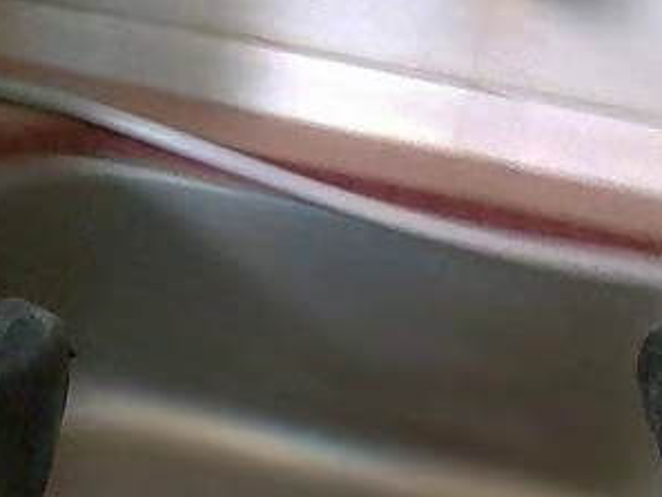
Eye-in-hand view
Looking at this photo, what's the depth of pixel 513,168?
18.3 inches.
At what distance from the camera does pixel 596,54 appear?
17.5 inches.
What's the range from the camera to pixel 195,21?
18.5 inches.
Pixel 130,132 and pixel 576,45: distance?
8.5 inches.
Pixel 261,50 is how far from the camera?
18.5 inches.
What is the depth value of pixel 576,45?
17.5 inches.
